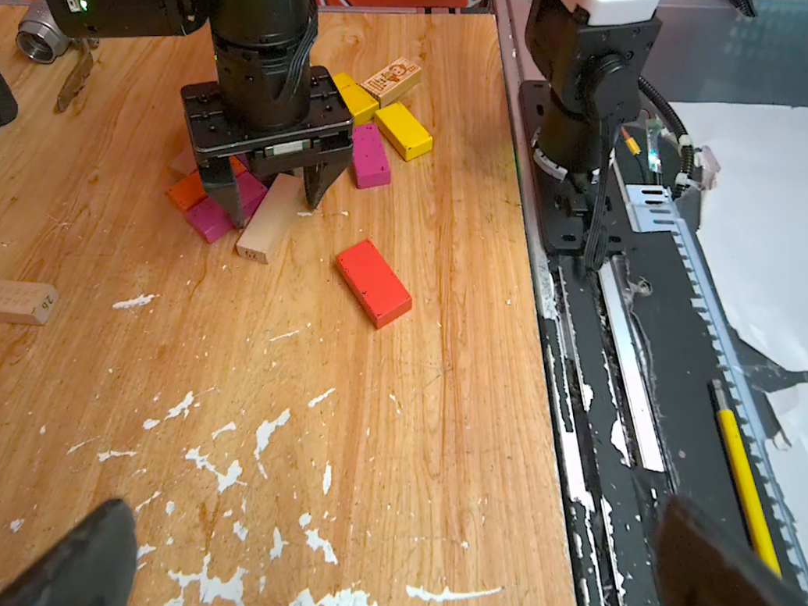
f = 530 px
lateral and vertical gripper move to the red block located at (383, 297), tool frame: 1 centimeter left, then 12 centimeters down
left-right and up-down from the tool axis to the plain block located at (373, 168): 2 centimeters left, then 7 centimeters down
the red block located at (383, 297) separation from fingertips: 28 centimeters
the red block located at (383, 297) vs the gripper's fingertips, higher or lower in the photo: higher
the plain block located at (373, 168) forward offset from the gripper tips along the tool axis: 36 centimeters
